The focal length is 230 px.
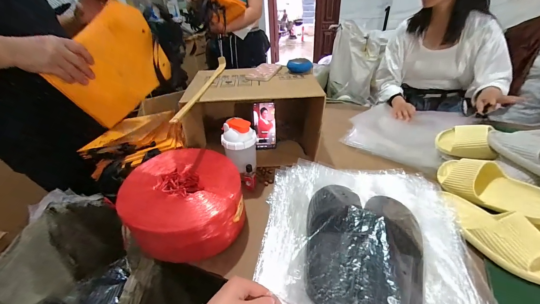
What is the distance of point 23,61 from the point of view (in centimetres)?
53.9

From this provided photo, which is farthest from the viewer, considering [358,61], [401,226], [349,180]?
[358,61]

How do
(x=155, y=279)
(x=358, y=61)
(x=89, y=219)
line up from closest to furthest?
(x=155, y=279)
(x=89, y=219)
(x=358, y=61)

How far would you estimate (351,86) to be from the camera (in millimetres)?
2677

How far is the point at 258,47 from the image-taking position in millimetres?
1692

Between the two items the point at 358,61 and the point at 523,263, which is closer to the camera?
the point at 523,263

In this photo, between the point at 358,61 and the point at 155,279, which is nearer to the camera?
the point at 155,279

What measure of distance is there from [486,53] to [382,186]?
89.7 centimetres

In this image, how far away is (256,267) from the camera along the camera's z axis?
0.459m

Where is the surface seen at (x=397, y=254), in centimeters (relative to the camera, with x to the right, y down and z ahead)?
(21.0, 16.9, 38.8)

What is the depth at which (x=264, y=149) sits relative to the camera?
0.836m

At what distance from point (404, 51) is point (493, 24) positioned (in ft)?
1.052

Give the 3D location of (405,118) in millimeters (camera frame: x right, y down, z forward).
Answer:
(579, -145, 1003)

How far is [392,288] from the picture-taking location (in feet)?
1.166

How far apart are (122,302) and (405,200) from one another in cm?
65.7

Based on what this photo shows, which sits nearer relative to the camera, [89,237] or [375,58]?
[89,237]

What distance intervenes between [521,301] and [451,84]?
1.021 meters

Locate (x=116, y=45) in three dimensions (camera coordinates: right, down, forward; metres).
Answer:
(-0.416, -0.289, 0.635)

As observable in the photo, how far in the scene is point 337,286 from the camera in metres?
0.381

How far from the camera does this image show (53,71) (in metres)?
0.544

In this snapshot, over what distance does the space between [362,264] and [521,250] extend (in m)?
0.351

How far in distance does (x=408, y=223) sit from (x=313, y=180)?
0.777 feet

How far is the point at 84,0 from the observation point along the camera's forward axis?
695 mm
